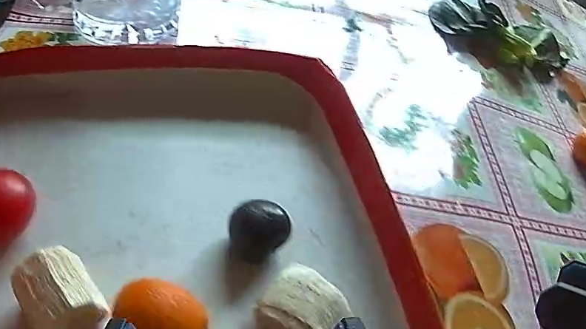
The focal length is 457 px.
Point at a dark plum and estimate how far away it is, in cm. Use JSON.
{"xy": [258, 229], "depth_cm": 19.4}
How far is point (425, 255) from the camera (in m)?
0.229
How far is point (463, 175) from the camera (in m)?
0.273
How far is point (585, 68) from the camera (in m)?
0.418
